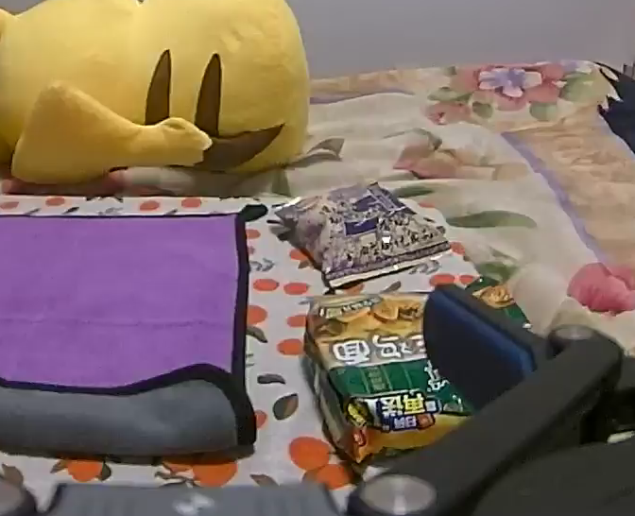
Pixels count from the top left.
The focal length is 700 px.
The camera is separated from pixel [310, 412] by 41.8 centimeters.
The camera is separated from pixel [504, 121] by 99.3 centimeters.
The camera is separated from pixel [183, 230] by 64.3 centimeters.
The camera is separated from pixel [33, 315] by 49.6 centimeters.
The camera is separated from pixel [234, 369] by 45.5 centimeters.
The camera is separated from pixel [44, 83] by 72.4 centimeters.
